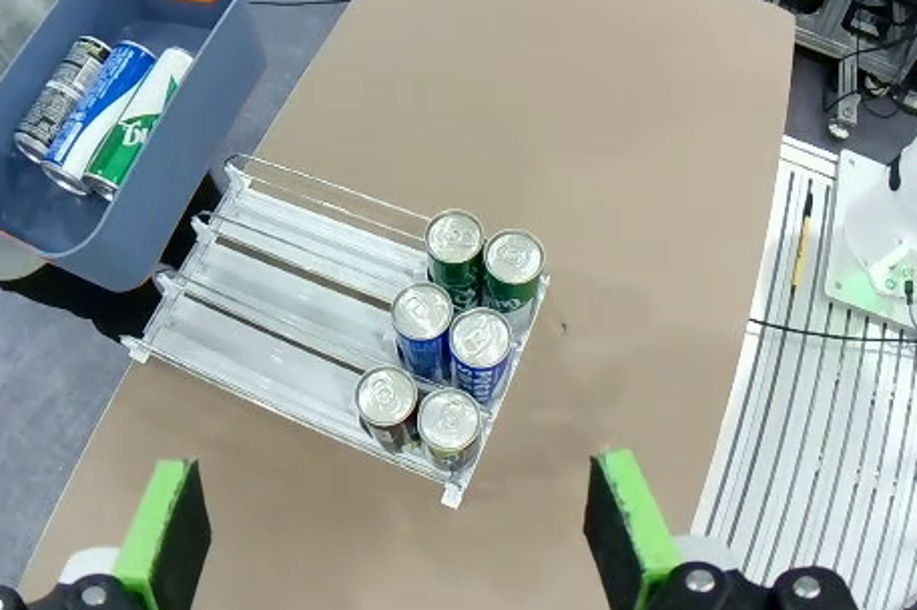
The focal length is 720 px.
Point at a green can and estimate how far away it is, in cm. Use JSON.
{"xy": [456, 233], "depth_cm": 62.0}
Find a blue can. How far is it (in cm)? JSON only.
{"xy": [424, 308], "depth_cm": 59.0}
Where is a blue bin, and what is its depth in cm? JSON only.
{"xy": [45, 223], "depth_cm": 61.0}
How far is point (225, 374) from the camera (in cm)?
72.2
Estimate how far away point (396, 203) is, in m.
0.800
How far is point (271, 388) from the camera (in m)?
0.711
